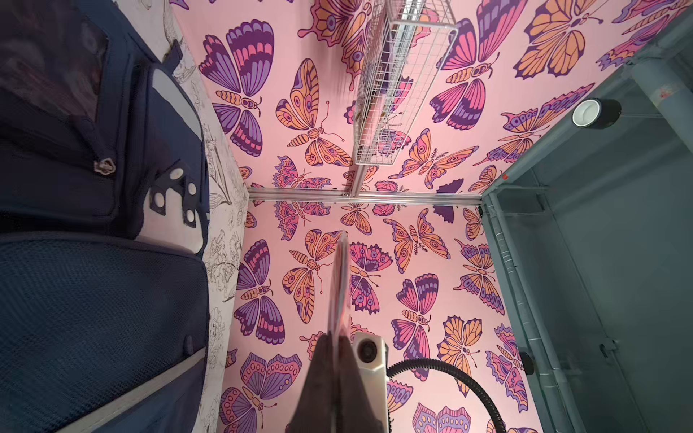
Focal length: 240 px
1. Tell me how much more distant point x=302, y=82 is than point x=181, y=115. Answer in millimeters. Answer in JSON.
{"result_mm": 260}
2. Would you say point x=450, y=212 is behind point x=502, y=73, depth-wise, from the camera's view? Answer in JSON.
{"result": true}
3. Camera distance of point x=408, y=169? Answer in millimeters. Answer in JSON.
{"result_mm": 821}
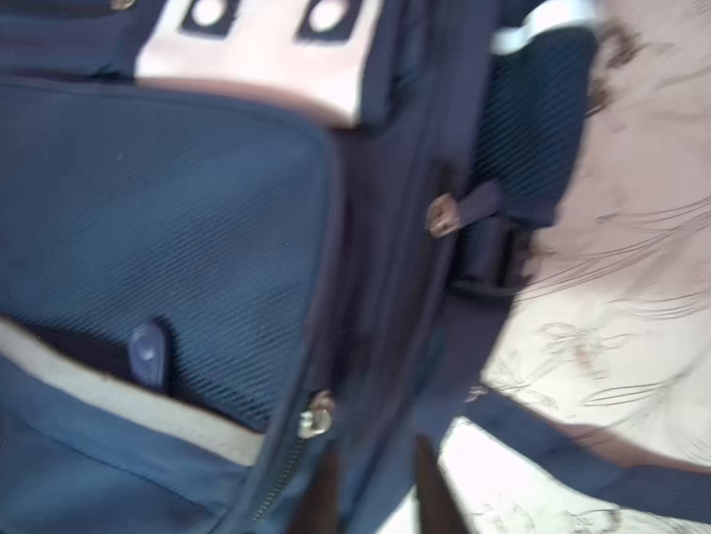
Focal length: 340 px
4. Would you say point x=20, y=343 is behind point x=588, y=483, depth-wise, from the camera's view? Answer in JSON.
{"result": false}
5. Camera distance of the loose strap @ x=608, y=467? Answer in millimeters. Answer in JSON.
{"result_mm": 180}
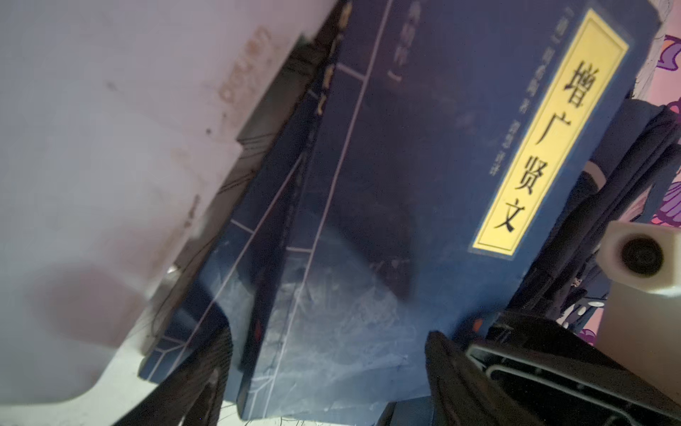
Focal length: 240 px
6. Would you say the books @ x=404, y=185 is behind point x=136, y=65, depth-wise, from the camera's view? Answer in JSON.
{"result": true}
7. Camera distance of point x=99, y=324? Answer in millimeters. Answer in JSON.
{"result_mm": 61}
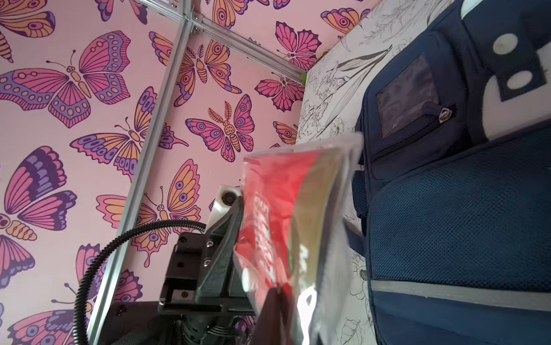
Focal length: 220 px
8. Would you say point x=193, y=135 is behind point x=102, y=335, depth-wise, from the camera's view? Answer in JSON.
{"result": true}
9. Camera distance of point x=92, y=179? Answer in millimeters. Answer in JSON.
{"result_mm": 552}
